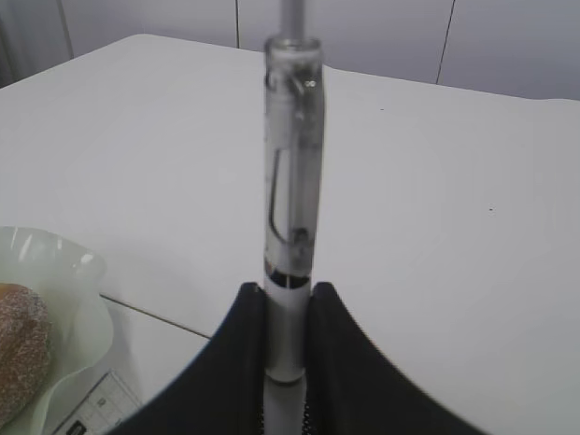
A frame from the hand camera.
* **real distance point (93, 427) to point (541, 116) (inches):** 25.9
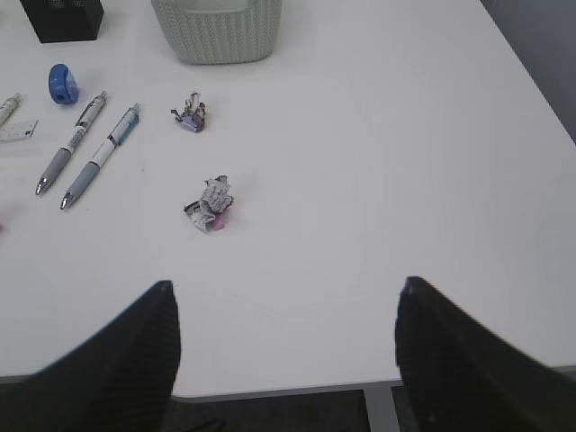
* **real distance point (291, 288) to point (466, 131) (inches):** 10.4
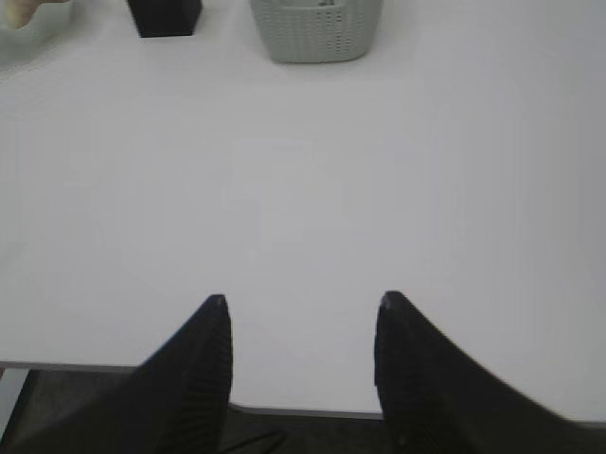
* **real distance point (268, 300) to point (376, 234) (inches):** 4.2
